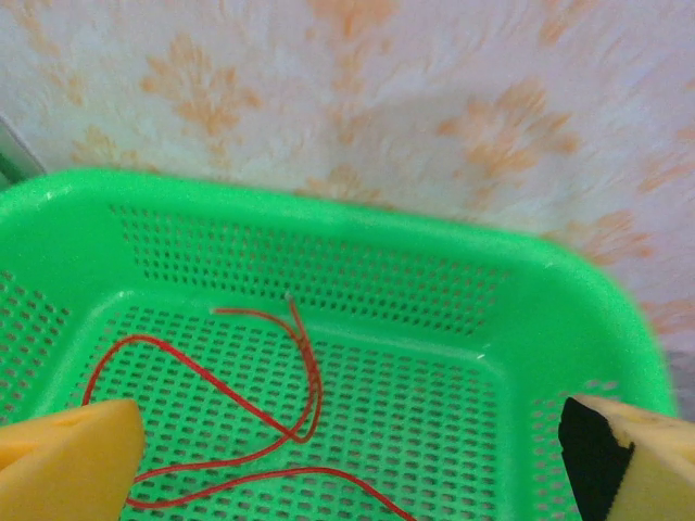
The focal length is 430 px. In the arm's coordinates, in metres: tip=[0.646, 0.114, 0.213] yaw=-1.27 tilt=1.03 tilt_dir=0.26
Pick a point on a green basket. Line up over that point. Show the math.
Green basket: pixel (326, 223)
Spot straight below the gripper: (333, 493)
Error right in the picture ≈ -0.007 m
Error up in the picture ≈ 0.127 m
Picture right, in the arm's axes = (cos(yaw), sin(yaw)) = (cos(-1.27), sin(-1.27)) = (0.296, -0.955)
Picture up, in the arm's axes = (-sin(yaw), cos(yaw)) = (0.955, 0.296)
Move = error right * picture right + error up * picture up = -0.007 * (0.296, -0.955) + 0.127 * (0.955, 0.296) = (0.119, 0.044) m
New position = tip + move = (0.646, 0.114) + (0.119, 0.044) = (0.765, 0.158) m
Length of the move = sqrt(0.119^2 + 0.044^2) = 0.127 m
Lined up before the move (within 0.02 m)? 0.127 >= 0.02, so no
